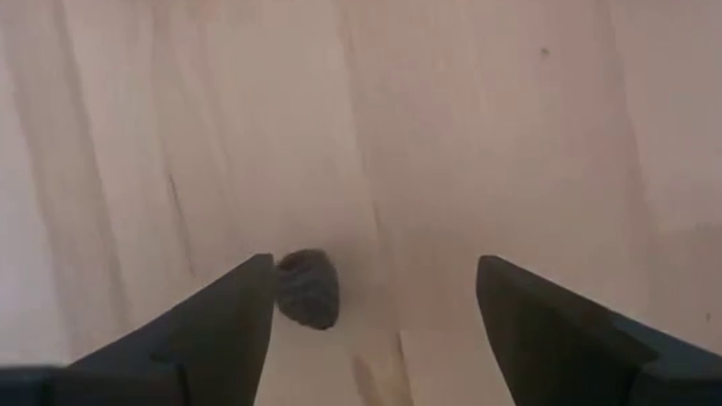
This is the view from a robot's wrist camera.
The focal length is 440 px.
**Question:** Judging from the image, how far is the surface at <15, 12> from the surface at <373, 367>?
A) 18.5 cm
B) 8.6 cm
C) 1.9 cm
D) 4.0 cm
**Answer:** A)

**Question:** What is the direct line distance between the surface at <566, 134> and the surface at <577, 25>?
A) 2.3 cm
B) 3.8 cm
**Answer:** B)

**Question:** what is distance between the surface at <300, 103> and the surface at <236, 184>
A) 3.7 cm
B) 7.3 cm
**Answer:** A)

**Question:** I'm checking: the surface at <236, 184> further than 6.3 cm from the camera?
A) No
B) Yes
**Answer:** B)

**Question:** Depth reading at the surface at <566, 134>?
A) 138.9 cm
B) 15.6 cm
C) 67.0 cm
D) 32.3 cm
**Answer:** B)

**Question:** What depth would a depth sensor at the camera report for the surface at <20, 274>?
A) 29.6 cm
B) 15.7 cm
**Answer:** B)

